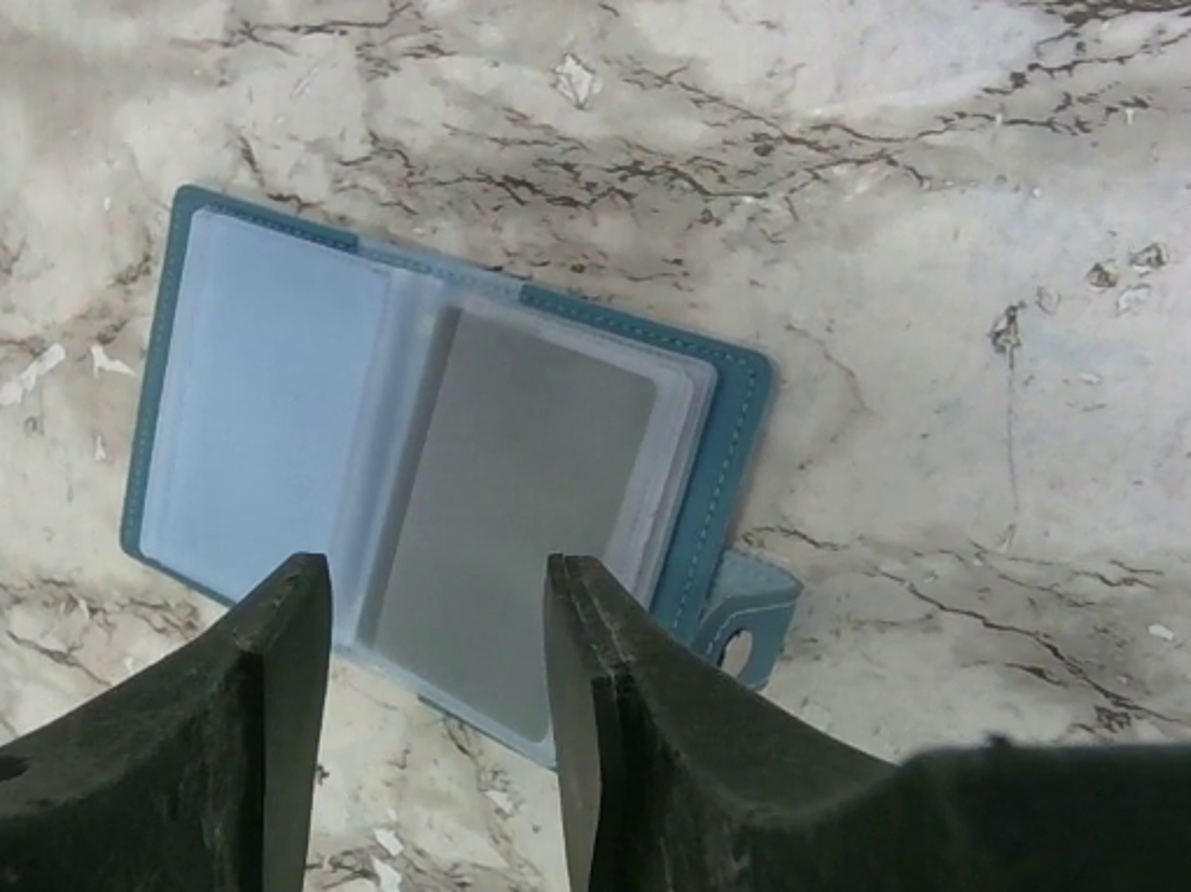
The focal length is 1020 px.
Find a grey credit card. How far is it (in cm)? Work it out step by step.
Pixel: (531, 447)
Edges: (408, 498), (593, 555)
Apparent size = sqrt((593 - 408)**2 + (555 - 498)**2) = 194 px
Physical size ~ 4.4 cm
Distance = focal length * physical size / apparent size = 1020 * 4.4 / 194 = 23.1 cm
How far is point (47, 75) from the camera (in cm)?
28.7
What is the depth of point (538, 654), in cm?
22.0
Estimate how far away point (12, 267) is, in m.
0.304
